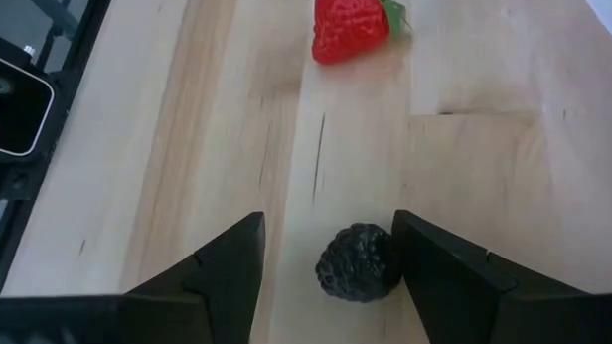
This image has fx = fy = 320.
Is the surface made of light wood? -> Yes, the surface looks like light wood.
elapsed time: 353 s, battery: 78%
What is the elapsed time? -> 353 s
How far is the dark berry at x=359, y=261 from where the picture was taken? Tell me briefly. -> 9.7 centimeters or so.
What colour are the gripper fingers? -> Black
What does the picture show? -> A gripper's two dark fingers are around a small, dark, bumpy object on a wooden surface, with a strawberry further away.
